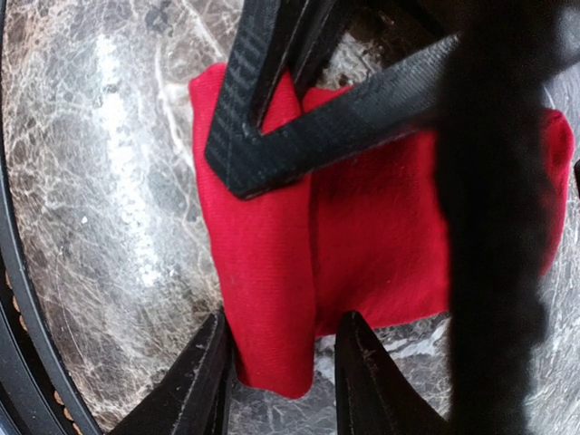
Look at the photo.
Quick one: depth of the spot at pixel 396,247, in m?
0.093
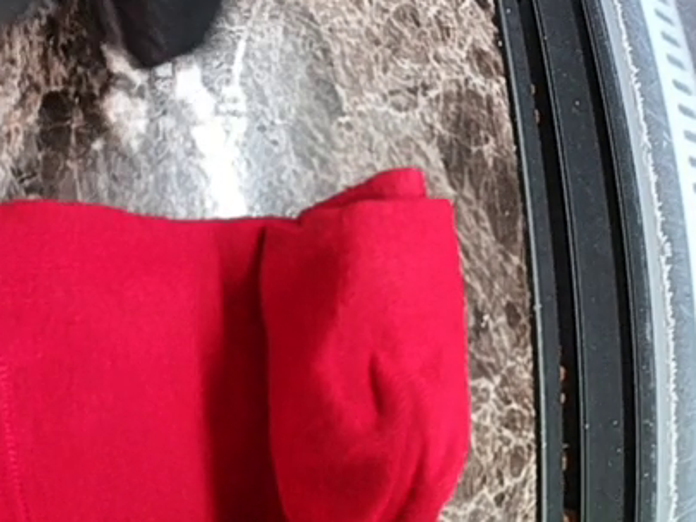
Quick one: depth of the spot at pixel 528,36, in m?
0.161
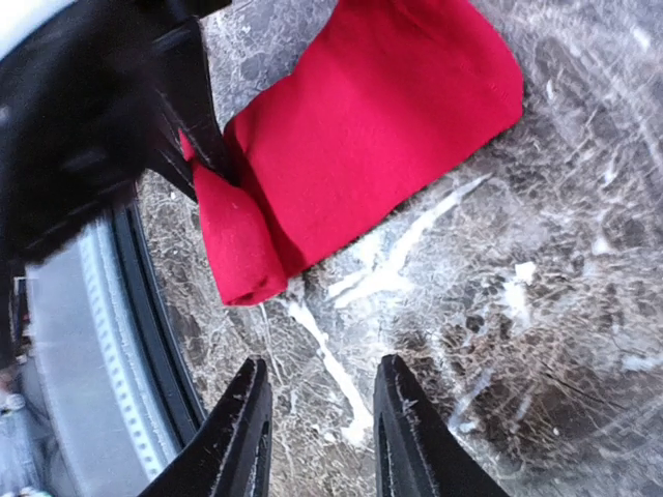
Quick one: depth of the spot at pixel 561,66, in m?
0.084
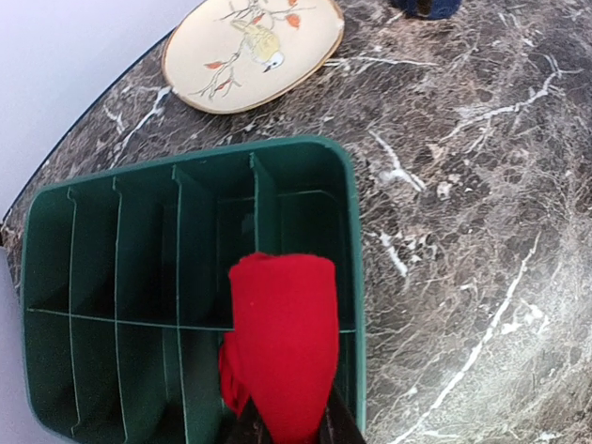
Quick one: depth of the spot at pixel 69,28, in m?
0.273
